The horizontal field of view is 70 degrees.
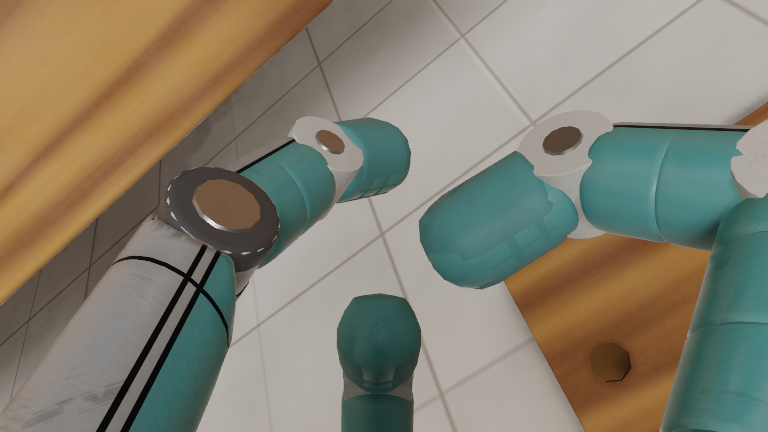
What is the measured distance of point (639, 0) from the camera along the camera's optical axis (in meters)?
0.56

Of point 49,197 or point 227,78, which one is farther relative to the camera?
point 49,197

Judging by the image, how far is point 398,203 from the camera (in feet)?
2.06

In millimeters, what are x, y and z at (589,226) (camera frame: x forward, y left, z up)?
(94, -35, -2)

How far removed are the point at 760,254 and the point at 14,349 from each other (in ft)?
4.30

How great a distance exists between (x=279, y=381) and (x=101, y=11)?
43.0cm

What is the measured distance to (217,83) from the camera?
1.108 feet

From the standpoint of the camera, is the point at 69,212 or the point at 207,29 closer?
the point at 207,29

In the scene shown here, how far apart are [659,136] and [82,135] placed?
1.130 ft

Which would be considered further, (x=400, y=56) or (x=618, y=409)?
(x=400, y=56)

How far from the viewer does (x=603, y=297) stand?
0.41 metres

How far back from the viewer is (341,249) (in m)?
0.65

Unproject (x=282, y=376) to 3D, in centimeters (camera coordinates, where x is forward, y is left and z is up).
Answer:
(60.7, 11.2, -17.8)

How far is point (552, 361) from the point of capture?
40.9 cm

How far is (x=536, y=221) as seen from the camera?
0.293ft

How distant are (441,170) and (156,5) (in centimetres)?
37.1

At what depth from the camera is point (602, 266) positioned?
0.42 metres

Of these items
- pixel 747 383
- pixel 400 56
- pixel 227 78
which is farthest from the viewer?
pixel 400 56

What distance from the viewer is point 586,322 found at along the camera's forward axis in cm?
40.8

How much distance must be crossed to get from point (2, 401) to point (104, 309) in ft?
3.94

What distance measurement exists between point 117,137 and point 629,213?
33.7 centimetres

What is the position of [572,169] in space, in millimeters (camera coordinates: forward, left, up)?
(86, -30, 7)

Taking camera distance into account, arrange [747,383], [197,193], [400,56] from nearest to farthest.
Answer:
[747,383] < [197,193] < [400,56]
